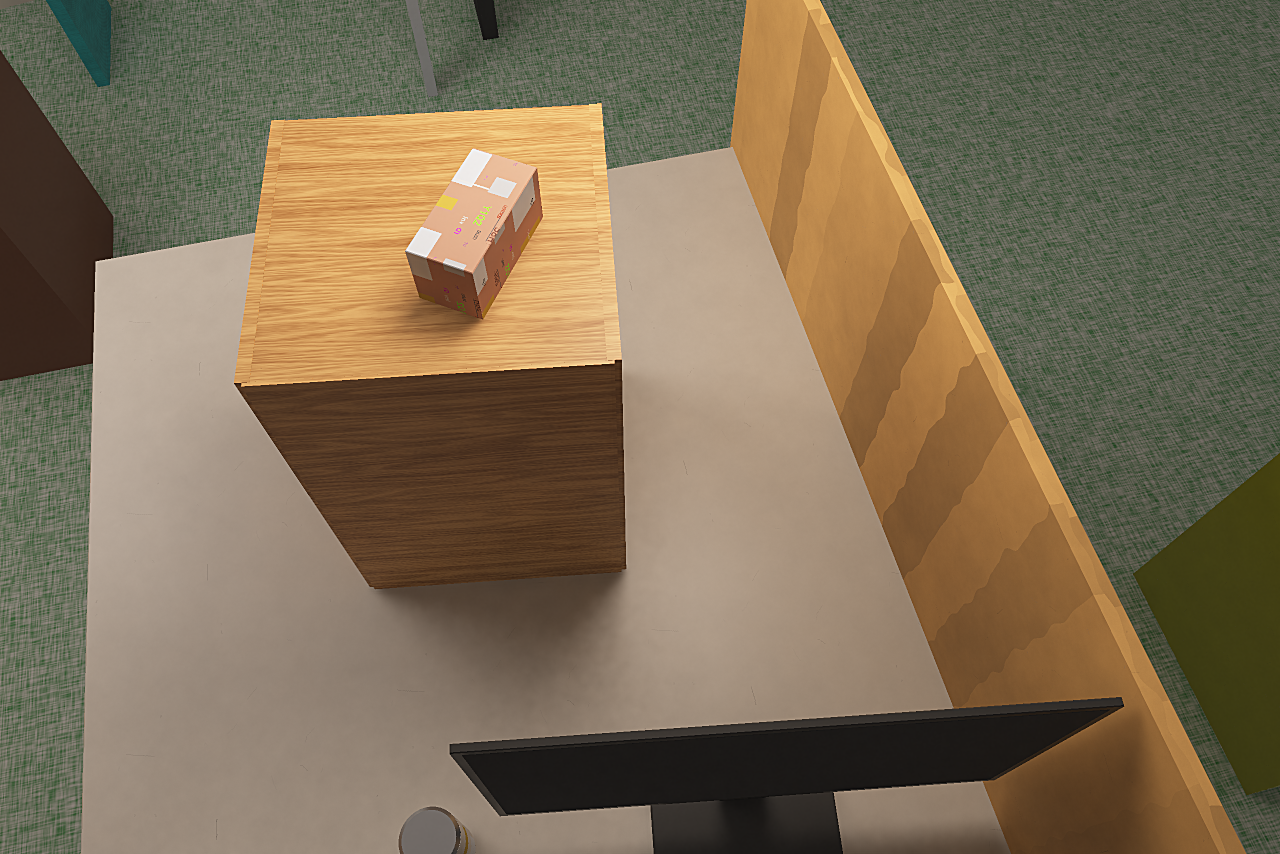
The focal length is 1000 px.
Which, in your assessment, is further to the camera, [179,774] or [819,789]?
[179,774]

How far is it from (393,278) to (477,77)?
2.310 metres

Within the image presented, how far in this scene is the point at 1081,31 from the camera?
10.322 feet

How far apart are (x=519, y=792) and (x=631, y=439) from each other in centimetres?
57.7

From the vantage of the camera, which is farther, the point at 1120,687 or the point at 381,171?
the point at 381,171

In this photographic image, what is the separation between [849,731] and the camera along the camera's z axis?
2.759 feet

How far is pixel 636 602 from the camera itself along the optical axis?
131.8 centimetres

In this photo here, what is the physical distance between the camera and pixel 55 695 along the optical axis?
2121 millimetres

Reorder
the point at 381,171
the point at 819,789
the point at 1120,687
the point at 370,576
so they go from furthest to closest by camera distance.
the point at 370,576 > the point at 819,789 > the point at 381,171 > the point at 1120,687

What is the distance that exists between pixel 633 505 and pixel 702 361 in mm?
259

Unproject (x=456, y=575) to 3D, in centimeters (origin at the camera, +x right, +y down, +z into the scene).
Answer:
(-24.0, 19.4, 130.5)

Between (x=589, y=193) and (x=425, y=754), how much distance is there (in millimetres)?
707

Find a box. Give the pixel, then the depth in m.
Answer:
[476, 233], 0.873 m

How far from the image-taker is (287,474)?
1.408 m

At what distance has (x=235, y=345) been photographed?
1514 millimetres

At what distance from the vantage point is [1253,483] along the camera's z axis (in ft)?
5.982

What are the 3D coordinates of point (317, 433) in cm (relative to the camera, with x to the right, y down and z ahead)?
(-30.9, 0.6, 95.7)

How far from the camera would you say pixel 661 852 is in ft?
3.807
